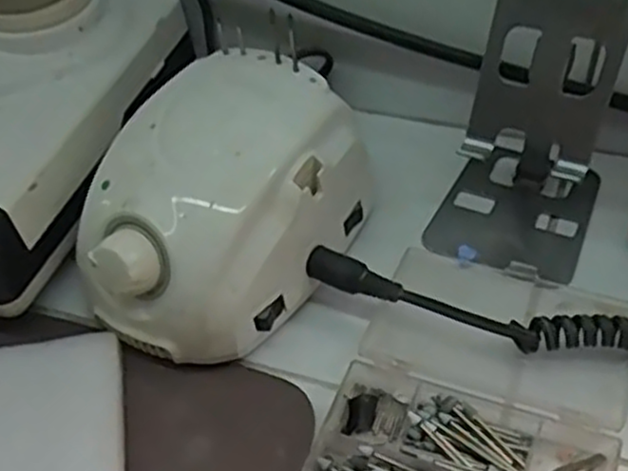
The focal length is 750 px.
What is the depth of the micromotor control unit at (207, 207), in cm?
35.7
